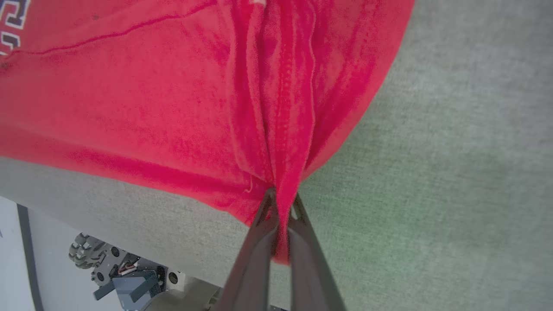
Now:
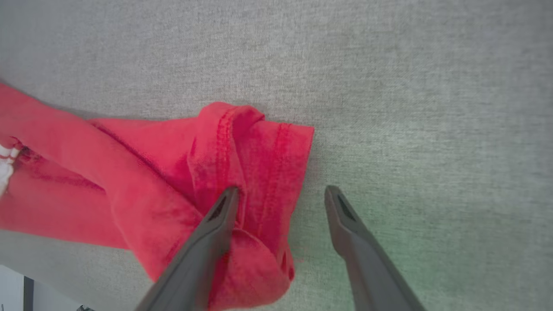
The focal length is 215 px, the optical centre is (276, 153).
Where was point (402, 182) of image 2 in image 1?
[482, 128]
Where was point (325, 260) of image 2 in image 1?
[368, 206]
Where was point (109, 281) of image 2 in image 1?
[114, 213]
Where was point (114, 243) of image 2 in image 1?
[118, 174]
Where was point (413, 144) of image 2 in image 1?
[508, 82]
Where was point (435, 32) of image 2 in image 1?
out of view
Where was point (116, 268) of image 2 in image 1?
[121, 201]
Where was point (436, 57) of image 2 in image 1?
out of view
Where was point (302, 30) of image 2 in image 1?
out of view
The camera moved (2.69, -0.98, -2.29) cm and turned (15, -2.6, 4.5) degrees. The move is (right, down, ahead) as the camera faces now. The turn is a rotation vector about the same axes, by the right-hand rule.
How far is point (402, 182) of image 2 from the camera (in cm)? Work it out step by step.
In image 1: (482, 128)
Lens distortion: too large to triangulate
Depth ≈ 10.7 cm
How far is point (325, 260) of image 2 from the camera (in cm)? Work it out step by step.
In image 1: (368, 206)
Lens distortion: small
With the camera's turn undone = (368, 206) rotated by (-15, 2.6, -4.5) degrees = (397, 264)
Shift in x = 397 - 325 = 72 px
Pixels from centre = 397 - 276 = 121 px
Depth = (focal length × move right - pixels from centre × move ahead) / shift = (215 × 2.69 - 121 × (-2.29)) / 72 = (578.35 - (-277.09)) / 72 = 855.44 / 72 = 11.9 cm
